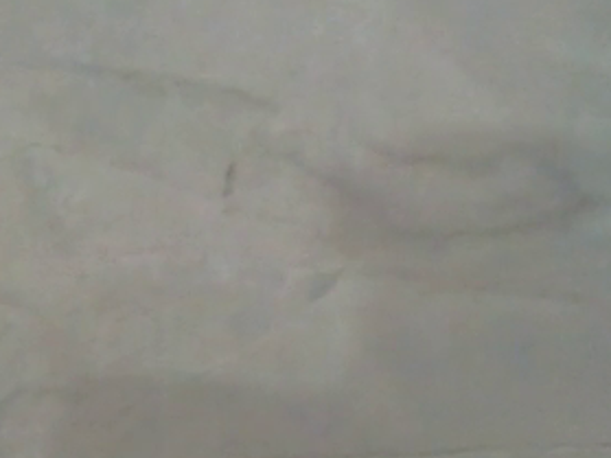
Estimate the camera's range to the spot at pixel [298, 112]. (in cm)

26

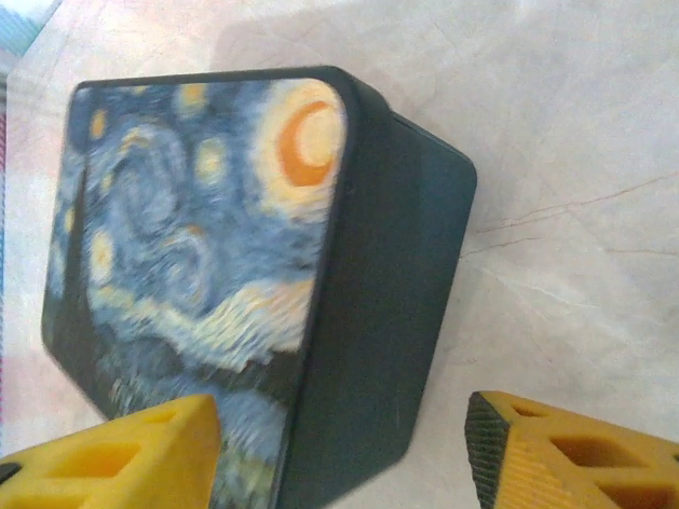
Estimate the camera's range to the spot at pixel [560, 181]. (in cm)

13

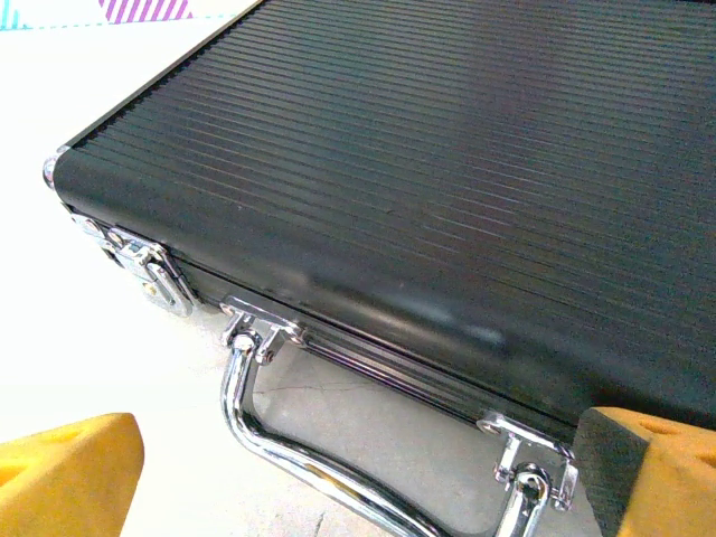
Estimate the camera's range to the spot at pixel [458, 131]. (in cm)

15

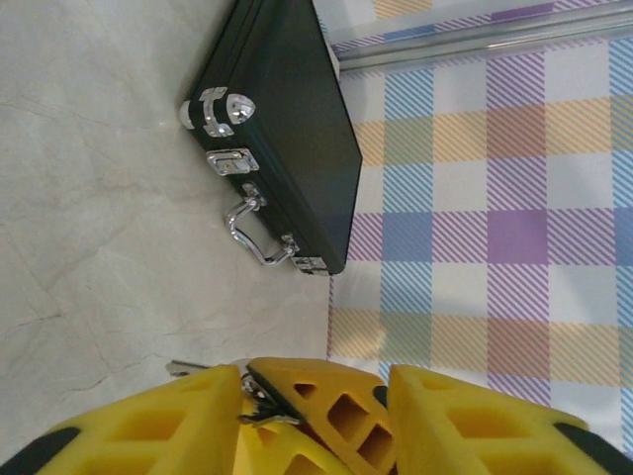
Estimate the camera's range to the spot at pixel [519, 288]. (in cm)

62

